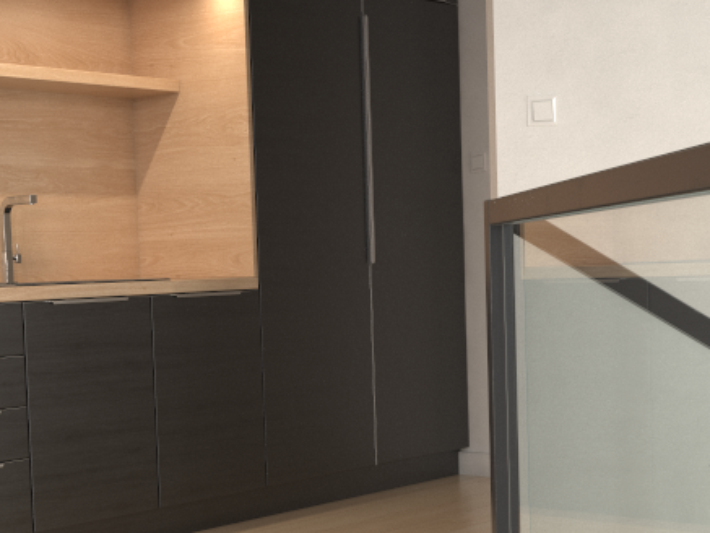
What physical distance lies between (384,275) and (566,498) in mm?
3192

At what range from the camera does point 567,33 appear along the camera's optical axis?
3868 millimetres

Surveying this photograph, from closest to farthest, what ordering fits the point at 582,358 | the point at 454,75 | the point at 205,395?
1. the point at 582,358
2. the point at 205,395
3. the point at 454,75

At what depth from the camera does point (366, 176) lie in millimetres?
5431

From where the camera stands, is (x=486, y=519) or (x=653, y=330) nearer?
(x=653, y=330)

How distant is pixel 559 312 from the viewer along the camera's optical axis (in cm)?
235

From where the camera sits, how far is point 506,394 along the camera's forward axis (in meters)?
2.87

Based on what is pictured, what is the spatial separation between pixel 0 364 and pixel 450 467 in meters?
2.30

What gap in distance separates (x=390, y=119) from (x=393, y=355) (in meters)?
0.90

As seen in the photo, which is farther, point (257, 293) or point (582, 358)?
point (257, 293)

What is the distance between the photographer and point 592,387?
214 cm

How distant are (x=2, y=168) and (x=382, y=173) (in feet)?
4.72

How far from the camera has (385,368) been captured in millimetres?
5493

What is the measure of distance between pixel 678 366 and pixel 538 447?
853mm

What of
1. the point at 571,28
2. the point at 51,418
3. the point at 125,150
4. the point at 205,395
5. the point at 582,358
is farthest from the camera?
the point at 125,150

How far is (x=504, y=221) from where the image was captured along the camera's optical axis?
106 inches

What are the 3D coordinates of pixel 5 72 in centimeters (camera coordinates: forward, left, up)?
(461, 111, 62)

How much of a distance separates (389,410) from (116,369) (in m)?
1.37

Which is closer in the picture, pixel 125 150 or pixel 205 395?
pixel 205 395

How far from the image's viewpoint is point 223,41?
198 inches

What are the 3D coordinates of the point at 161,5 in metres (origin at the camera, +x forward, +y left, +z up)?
(5.23, 0.69, 0.93)

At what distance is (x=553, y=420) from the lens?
2419mm

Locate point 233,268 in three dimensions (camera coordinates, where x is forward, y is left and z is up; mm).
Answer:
(5029, 426, -10)
